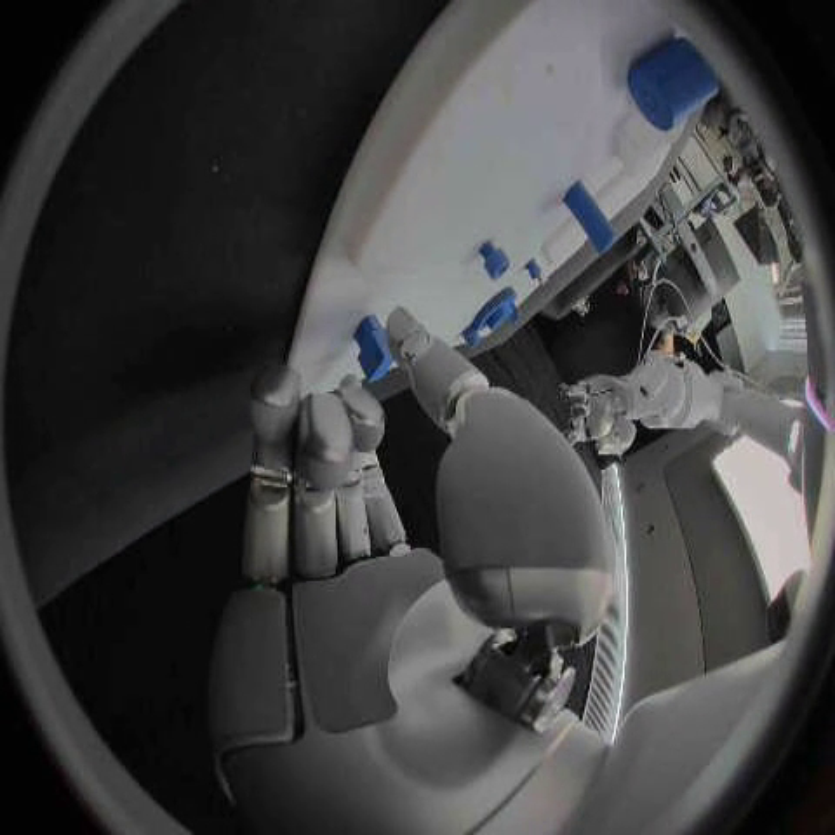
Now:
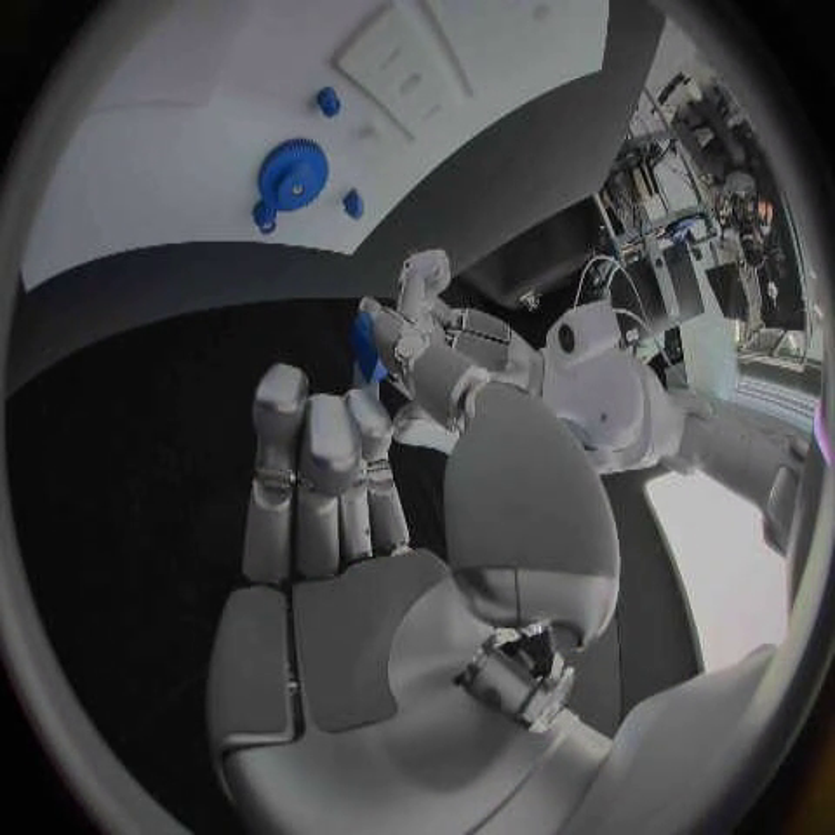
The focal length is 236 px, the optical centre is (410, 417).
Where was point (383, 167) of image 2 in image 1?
[531, 284]
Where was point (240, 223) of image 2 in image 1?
[451, 339]
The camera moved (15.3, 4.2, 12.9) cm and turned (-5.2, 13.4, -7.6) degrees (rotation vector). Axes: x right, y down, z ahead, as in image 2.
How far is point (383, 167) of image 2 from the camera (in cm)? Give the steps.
Match in image 1: (531, 284)
Lens distortion: too large to triangulate
Depth ~ 19.1 cm
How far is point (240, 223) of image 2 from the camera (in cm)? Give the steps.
Match in image 1: (451, 339)
Lens distortion: too large to triangulate
Depth ~ 15.6 cm
